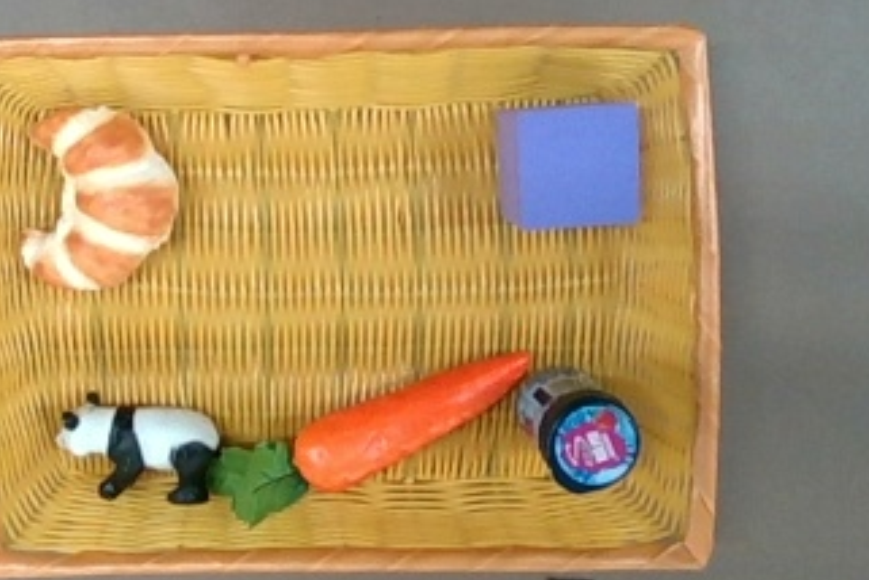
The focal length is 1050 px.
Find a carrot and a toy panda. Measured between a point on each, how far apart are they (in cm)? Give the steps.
Carrot: pixel (364, 437), depth ~ 58.1 cm
Toy panda: pixel (142, 437), depth ~ 59.0 cm
Gap in the image plane ~ 12.4 cm
Depth gap = 59.0 - 58.1 = 0.9 cm
Distance = sqrt(gap in the image plane**2 + depth gap**2) = sqrt(12.4**2 + 0.9**2) = 12.4 cm
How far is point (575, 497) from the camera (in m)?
0.601
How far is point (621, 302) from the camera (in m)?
0.598
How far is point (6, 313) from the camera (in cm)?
59.0
